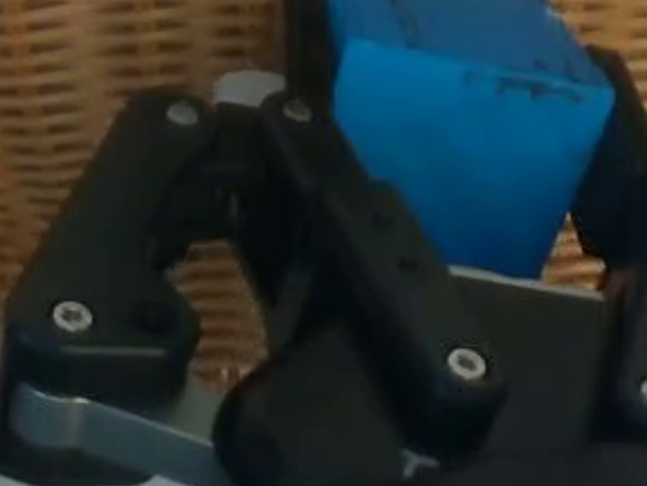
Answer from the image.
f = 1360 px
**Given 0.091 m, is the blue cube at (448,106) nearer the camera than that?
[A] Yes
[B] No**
B

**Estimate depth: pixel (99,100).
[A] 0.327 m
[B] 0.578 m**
A

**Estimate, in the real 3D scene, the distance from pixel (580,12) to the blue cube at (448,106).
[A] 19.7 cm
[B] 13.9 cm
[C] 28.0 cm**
B

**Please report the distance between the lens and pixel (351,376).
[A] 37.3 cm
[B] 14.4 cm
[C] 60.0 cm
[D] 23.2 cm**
B

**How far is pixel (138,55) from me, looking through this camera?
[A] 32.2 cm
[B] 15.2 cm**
A

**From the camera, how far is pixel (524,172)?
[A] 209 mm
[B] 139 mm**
A

